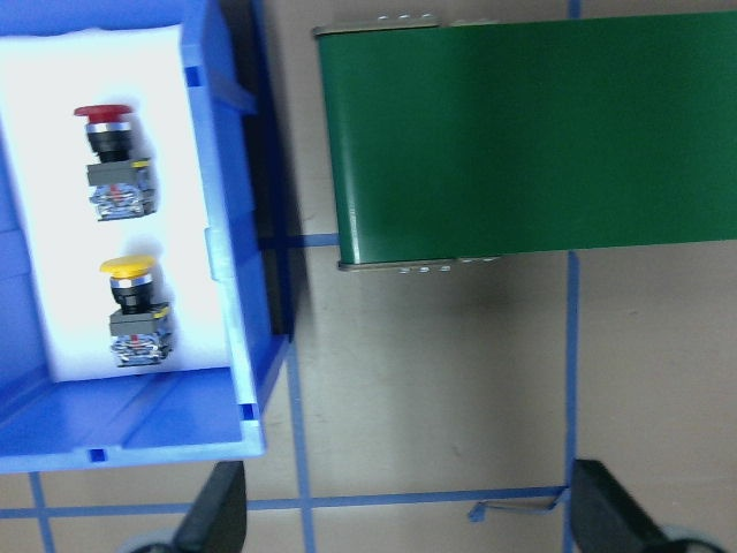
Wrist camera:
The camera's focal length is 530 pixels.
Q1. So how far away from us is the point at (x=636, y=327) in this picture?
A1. 45.4cm

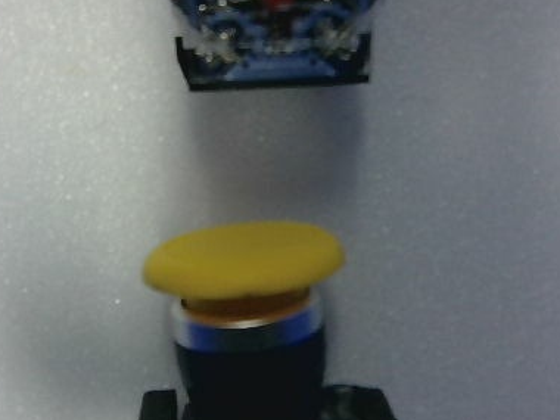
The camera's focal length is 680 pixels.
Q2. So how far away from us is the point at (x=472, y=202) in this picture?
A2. 15.5cm

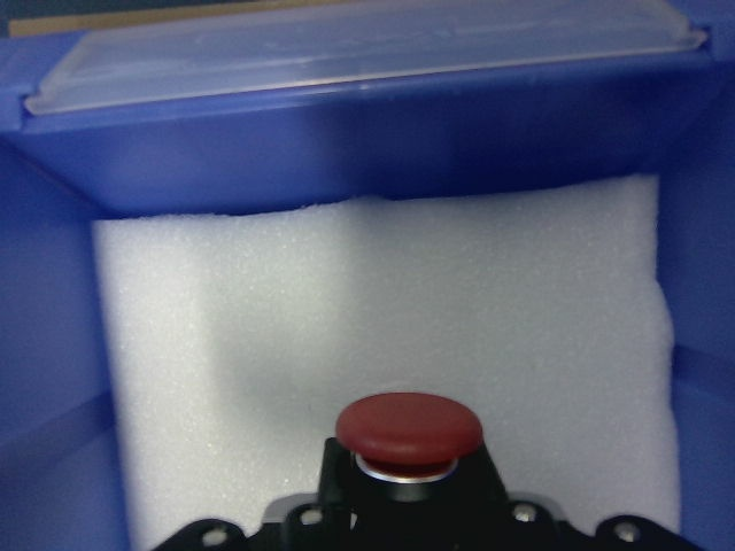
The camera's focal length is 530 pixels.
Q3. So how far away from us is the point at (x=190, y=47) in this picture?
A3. 13.2cm

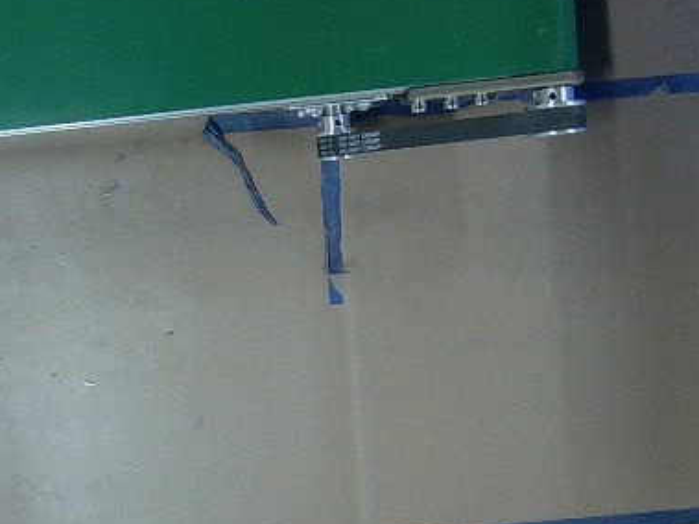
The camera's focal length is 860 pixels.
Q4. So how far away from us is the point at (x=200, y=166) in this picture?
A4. 45.3cm

